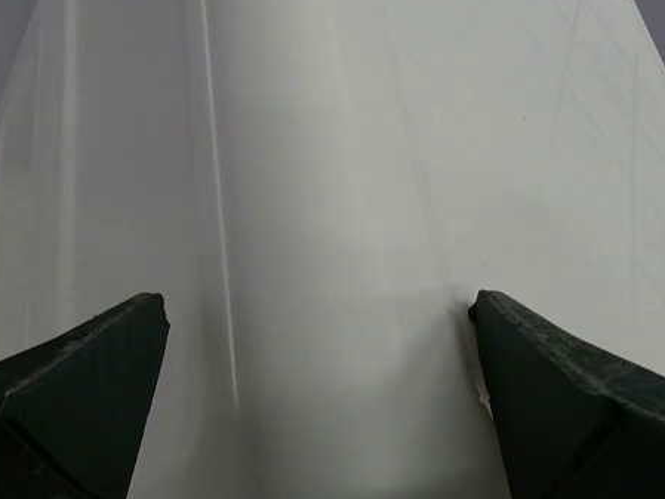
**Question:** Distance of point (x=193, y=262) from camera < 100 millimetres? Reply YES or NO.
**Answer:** NO.

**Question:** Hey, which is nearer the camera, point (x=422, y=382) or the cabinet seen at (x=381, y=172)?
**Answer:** Point (x=422, y=382).

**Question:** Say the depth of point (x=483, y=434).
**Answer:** About 14.1 centimetres.

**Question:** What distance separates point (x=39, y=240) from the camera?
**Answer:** About 30.9 centimetres.

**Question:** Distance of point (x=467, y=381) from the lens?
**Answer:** About 14.5 centimetres.

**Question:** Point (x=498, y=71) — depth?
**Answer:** About 22.6 centimetres.

